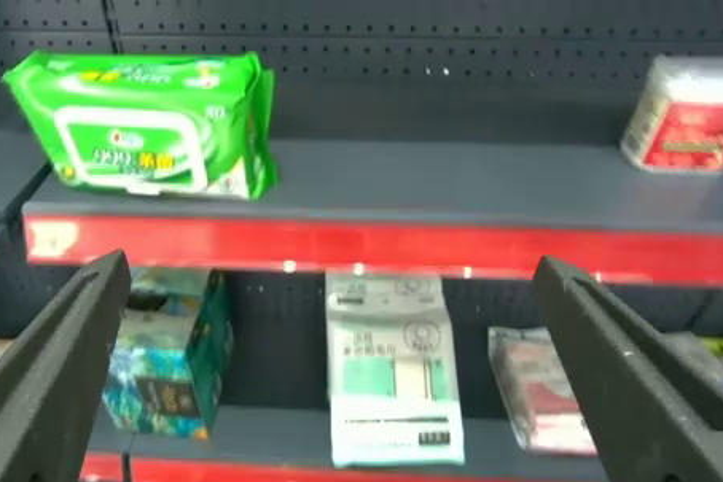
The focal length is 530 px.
the green wipes pack physical width (mm): 114
length (the green wipes pack) (mm): 201
the green wipes pack depth from viewpoint (mm): 419
